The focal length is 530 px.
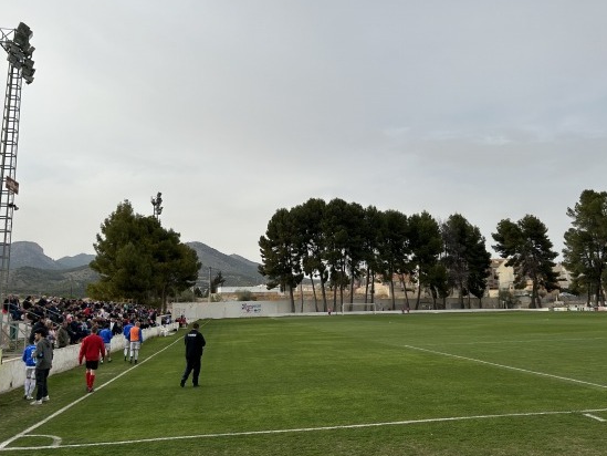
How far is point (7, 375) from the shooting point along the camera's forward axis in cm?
1591

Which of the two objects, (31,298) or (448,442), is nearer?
(448,442)

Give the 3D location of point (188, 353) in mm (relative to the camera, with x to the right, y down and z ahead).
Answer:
(-3192, 3489, 14939)

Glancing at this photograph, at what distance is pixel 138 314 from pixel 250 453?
1456 inches

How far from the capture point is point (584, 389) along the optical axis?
501 inches

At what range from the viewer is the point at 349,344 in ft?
94.0

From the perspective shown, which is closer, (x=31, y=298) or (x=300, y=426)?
(x=300, y=426)

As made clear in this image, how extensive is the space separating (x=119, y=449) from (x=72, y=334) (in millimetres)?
17458

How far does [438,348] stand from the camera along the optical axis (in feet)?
82.7

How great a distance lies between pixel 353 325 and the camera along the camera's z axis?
165 feet

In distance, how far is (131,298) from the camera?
6644 cm

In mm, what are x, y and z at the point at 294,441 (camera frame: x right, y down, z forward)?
(-141, 3447, 8688)

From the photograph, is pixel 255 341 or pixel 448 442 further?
pixel 255 341

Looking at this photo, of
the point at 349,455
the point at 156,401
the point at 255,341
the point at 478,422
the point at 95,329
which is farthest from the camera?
the point at 255,341

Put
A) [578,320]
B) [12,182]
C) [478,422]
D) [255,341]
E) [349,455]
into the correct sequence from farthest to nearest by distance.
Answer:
[578,320] → [255,341] → [12,182] → [478,422] → [349,455]

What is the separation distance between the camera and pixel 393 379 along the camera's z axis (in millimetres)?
15461

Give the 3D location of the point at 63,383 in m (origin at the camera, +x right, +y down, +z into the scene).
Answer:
(-7.84, 5.08, 17.67)

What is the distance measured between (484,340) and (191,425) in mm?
22464

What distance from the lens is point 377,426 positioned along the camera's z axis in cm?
951

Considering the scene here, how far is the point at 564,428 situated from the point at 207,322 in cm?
6458

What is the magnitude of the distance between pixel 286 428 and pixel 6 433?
17.6 ft

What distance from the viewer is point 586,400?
11.3m

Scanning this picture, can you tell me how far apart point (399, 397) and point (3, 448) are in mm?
7928
